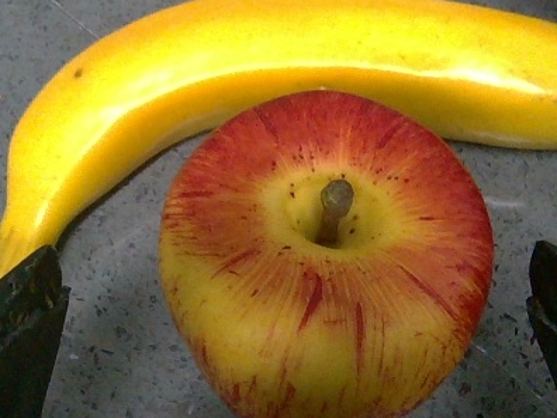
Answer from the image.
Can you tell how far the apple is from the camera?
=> The depth is 0.111 m.
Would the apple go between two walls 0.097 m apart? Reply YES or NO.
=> YES
